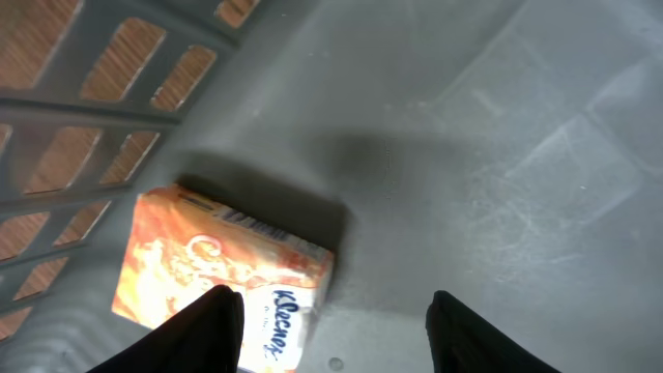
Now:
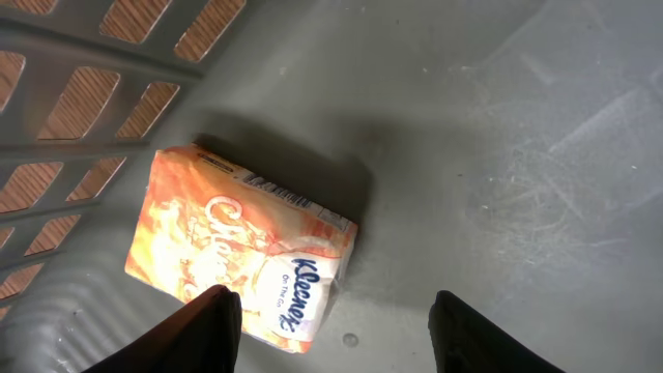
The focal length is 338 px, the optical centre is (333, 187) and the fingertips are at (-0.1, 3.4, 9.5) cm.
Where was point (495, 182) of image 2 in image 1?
[459, 207]
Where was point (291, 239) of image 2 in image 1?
[269, 272]
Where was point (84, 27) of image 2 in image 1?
[65, 94]
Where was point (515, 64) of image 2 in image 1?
[467, 99]
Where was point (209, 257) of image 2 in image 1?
[193, 293]
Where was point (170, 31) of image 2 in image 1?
[146, 87]
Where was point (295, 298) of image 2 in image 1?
[277, 328]
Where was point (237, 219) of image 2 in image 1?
[217, 255]
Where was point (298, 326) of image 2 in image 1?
[281, 355]
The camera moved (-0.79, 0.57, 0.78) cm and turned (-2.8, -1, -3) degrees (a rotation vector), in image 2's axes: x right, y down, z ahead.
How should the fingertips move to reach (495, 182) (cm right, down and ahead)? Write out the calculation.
Same point in image 1: (459, 207)
Lens distortion: small
With the camera's turn undone = (459, 207) rotated by (2.8, 1, 3) degrees = (465, 197)
Parallax in x = 465 − 495 = -30 px
Pixels from centre = 465 − 333 = 132 px
Depth = (focal length × move right − pixels from centre × move ahead) ÷ parallax = (338 × (-0.79) − 132 × 0.78) ÷ (-30) = (-267.02 − 102.96) ÷ (-30) = -369.98 ÷ (-30) = 12.3 cm
Right of the camera = (x − centre x) × depth ÷ focal length = (495 − 333) × 12.3 ÷ 338 = 5.9 cm
Down from the camera = (y − centre y) × depth ÷ focal length = (182 − 187) × 12.3 ÷ 338 = -0.2 cm
Offset = (right, down, depth) − fingertips = (5.9, -0.2, 12.3) − (-0.1, 3.4, 9.5) = (6.0, -3.6, 2.8) cm
Would closing now pinch that exact spot? no
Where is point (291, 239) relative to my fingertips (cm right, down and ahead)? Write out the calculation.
Same point in image 1: (269, 272)
Lens distortion: small
With the camera's turn undone = (269, 272) rotated by (2.8, 1, 3) degrees = (272, 251)
Parallax in x = 272 − 291 = -19 px
Pixels from centre = 272 − 333 = -61 px
Depth = (focal length × move right − pixels from centre × move ahead) ÷ parallax = (338 × (-0.79) − (-61) × 0.78) ÷ (-19) = (-267.02 − (-47.58)) ÷ (-19) = -219.44 ÷ (-19) = 11.5 cm
Right of the camera = (x − centre x) × depth ÷ focal length = (291 − 333) × 11.5 ÷ 338 = -1.4 cm
Down from the camera = (y − centre y) × depth ÷ focal length = (239 − 187) × 11.5 ÷ 338 = 1.8 cm
Offset = (right, down, depth) − fingertips = (-1.4, 1.8, 11.5) − (-0.1, 3.4, 9.5) = (-1.3, -1.6, 2.0) cm
Would closing now pinch that exact spot? no
